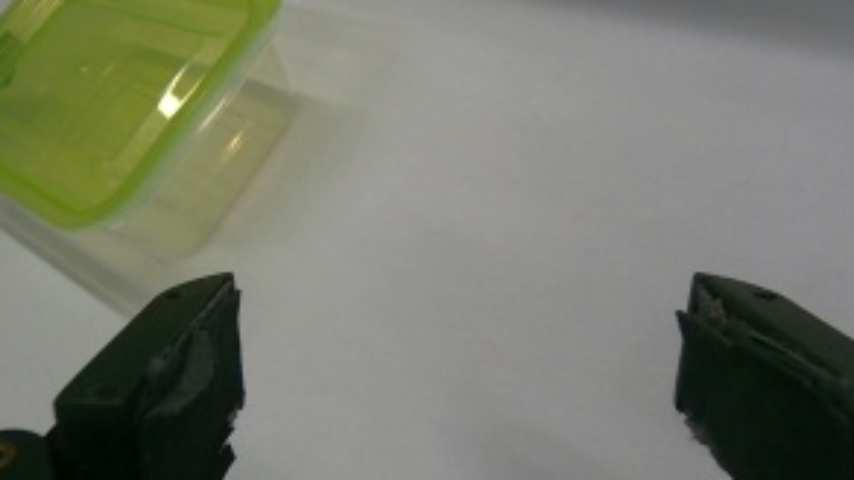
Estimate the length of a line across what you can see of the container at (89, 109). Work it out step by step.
Physical size ≈ 12.0 cm
Edges: (16, 3), (256, 165)
Size in the image = √((256 - 16)² + (165 - 3)²) = 290 px
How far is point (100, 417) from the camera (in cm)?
6.5
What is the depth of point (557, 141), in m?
0.21
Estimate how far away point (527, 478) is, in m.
0.17
